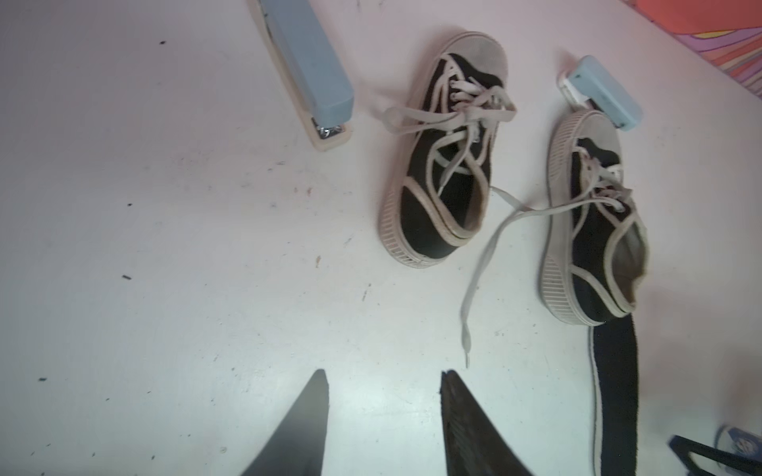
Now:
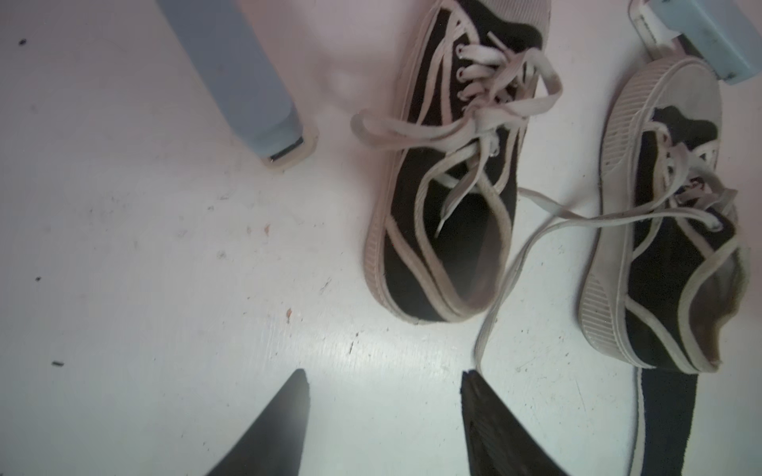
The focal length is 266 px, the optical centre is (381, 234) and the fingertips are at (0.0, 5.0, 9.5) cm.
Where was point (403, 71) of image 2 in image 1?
[414, 95]
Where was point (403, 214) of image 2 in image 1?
[418, 170]
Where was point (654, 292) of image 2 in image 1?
[588, 255]
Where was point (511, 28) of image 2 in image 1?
[484, 76]
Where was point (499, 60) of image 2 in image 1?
[477, 91]
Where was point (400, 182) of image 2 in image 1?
[415, 153]
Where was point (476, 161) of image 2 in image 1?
[464, 144]
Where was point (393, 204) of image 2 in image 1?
[409, 168]
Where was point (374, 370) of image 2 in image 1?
[381, 319]
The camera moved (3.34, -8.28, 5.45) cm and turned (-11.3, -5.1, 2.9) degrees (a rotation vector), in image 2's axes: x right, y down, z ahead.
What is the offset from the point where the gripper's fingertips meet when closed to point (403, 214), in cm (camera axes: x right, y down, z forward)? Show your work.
Same point in image 1: (418, 170)
Lens distortion: small
Corrected for the turn = (418, 170) rotated by (11.3, 5.1, -2.9) degrees = (441, 107)
Disparity in y = 107 - 214 = -107 px
Pixels from centre = 107 - 234 = -127 px
Depth = (focal length * move down - pixels from centre * move ahead) / disparity = (266 * (-8.28) - (-127) * 5.45) / (-107) = (-2202.48 - (-692.15)) / (-107) = -1510.33 / (-107) = 14.1 cm
Right of the camera = (x - centre x) * depth / focal length = (403 - 381) * 14.1 / 266 = 1.2 cm
Down from the camera = (y - centre y) * depth / focal length = (214 - 234) * 14.1 / 266 = -1.1 cm
Offset = (right, down, depth) - fingertips = (1.2, -1.1, 14.1) - (0.0, 5.0, 9.5) = (1.2, -6.1, 4.6) cm
Would the fingertips close on that exact spot? no
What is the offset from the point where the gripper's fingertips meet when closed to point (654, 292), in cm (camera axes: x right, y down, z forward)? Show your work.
Same point in image 1: (588, 255)
Lens distortion: small
Corrected for the turn = (588, 255) rotated by (11.3, 5.1, -2.9) degrees = (630, 190)
Disparity in y = 190 - 292 = -102 px
Pixels from centre = 190 - 234 = -44 px
Depth = (focal length * move down - pixels from centre * move ahead) / disparity = (266 * (-8.28) - (-44) * 5.45) / (-102) = (-2202.48 - (-239.8)) / (-102) = -1962.68 / (-102) = 19.2 cm
Right of the camera ~ 19.8 cm
Down from the camera ~ 3.9 cm
Offset = (right, down, depth) - fingertips = (19.8, 3.9, 19.2) - (0.0, 5.0, 9.5) = (19.8, -1.1, 9.7) cm
Would the fingertips close on that exact spot? no
